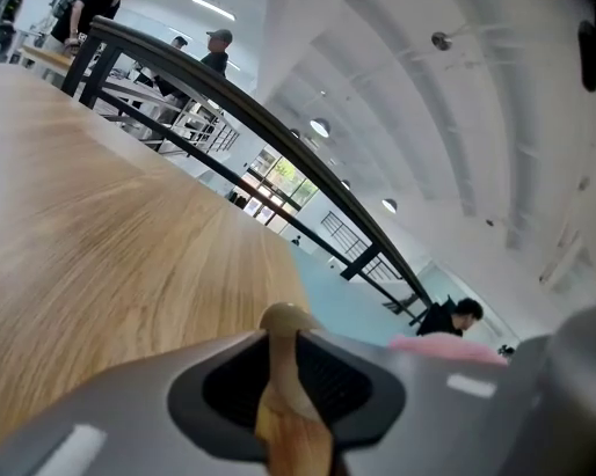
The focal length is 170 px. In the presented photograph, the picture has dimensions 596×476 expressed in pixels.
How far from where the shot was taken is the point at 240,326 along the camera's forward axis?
0.174m

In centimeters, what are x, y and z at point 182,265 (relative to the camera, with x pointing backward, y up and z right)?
(-17.6, -3.2, -13.3)

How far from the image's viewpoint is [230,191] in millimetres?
7043

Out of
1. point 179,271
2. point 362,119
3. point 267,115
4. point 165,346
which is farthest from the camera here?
point 362,119

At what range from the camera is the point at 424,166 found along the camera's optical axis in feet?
13.362

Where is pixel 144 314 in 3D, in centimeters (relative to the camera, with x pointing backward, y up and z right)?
(-10.5, -6.3, -12.5)

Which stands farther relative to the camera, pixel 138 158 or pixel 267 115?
pixel 267 115

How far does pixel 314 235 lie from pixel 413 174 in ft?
18.180

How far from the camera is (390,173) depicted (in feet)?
18.285

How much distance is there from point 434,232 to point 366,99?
4397mm

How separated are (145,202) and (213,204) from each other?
6.56 inches

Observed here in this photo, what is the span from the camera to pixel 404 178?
524.8 centimetres

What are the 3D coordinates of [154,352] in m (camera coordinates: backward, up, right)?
(-0.090, -0.086, -0.105)

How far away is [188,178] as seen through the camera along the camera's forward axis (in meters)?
0.357

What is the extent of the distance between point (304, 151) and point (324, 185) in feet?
0.494

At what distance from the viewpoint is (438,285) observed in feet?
16.809

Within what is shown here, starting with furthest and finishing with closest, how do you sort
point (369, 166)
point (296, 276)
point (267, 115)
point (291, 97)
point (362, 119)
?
point (369, 166), point (291, 97), point (362, 119), point (267, 115), point (296, 276)

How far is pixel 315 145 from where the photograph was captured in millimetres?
6325

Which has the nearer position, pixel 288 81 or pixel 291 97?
pixel 288 81

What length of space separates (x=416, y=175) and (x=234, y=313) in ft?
19.917

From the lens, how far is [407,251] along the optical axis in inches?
228.26

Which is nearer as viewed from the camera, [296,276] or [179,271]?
[179,271]

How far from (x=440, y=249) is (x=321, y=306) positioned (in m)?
6.256
